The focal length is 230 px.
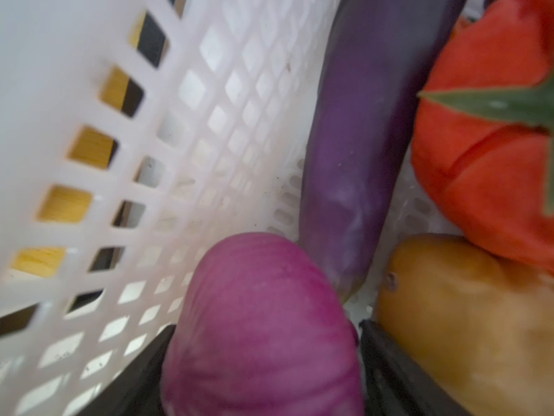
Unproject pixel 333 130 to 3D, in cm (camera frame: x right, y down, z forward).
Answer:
(2.2, -2.8, 9.0)

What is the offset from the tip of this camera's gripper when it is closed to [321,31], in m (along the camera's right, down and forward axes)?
(0.024, -0.122, 0.007)

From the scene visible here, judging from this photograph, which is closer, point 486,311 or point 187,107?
point 187,107

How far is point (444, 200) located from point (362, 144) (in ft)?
0.10

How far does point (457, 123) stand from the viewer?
6.5 centimetres

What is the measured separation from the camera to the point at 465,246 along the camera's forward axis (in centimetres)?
8.6

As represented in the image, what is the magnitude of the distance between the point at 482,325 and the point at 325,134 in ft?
0.25

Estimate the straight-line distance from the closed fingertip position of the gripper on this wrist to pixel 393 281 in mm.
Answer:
54

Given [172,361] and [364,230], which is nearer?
[172,361]

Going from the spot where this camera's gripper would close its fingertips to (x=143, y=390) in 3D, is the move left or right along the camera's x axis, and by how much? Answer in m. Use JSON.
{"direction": "left", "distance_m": 0.034}

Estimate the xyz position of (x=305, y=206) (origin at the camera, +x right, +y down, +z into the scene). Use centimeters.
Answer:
(1.1, -0.1, 9.7)

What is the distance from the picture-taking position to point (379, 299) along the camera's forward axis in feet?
0.32

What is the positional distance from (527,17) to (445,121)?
25 millimetres

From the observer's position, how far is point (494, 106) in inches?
2.31

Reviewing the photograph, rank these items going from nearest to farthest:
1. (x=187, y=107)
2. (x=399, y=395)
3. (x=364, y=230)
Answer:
(x=187, y=107), (x=399, y=395), (x=364, y=230)

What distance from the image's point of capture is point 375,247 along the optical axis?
0.10m

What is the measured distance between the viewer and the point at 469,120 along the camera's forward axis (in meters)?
0.06

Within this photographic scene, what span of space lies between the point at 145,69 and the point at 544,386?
12.5 centimetres

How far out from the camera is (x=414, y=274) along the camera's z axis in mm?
86

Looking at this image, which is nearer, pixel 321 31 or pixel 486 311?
pixel 486 311

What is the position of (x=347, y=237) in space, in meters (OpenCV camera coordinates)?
(0.027, 0.011, 0.092)

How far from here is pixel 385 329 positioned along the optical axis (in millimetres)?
91

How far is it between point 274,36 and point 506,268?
102mm

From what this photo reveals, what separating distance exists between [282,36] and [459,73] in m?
0.05

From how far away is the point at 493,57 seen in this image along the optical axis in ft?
0.20

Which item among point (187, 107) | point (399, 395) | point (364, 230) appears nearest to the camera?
point (187, 107)
